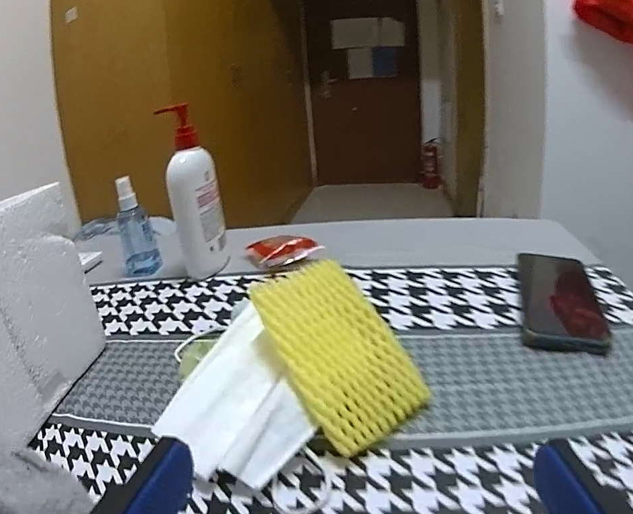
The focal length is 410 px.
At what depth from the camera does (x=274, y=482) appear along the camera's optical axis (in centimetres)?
20.2

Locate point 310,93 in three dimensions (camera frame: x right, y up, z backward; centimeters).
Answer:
(-8.7, 157.7, -374.7)

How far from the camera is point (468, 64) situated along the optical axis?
2.395m

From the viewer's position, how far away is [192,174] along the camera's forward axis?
0.427 metres

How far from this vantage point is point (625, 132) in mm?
1061

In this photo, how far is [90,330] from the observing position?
1.092ft

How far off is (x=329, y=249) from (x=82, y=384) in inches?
12.53

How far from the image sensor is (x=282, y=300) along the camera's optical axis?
256mm

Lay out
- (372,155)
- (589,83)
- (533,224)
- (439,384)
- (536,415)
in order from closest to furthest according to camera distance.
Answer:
(536,415) < (439,384) < (533,224) < (589,83) < (372,155)

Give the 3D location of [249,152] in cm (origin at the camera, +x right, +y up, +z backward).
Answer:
(-38.2, 59.2, -225.5)

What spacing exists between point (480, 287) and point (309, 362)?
223 millimetres

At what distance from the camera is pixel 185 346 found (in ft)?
1.124

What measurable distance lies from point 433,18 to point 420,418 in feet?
12.912

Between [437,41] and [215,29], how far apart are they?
2.406 meters

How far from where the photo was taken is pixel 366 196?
3.547m

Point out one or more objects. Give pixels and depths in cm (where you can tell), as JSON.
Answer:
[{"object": "yellow foam net", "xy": [338, 353]}, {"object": "red packet", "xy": [284, 251], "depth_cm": 45.5}, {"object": "blue spray bottle", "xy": [135, 232], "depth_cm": 49.4}, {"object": "black phone", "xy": [563, 302], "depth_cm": 31.3}, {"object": "white pump bottle", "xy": [195, 202], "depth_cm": 43.6}, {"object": "white face mask", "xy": [241, 403], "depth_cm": 23.3}]

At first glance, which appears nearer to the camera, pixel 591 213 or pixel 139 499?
pixel 139 499

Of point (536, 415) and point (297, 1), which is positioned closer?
point (536, 415)
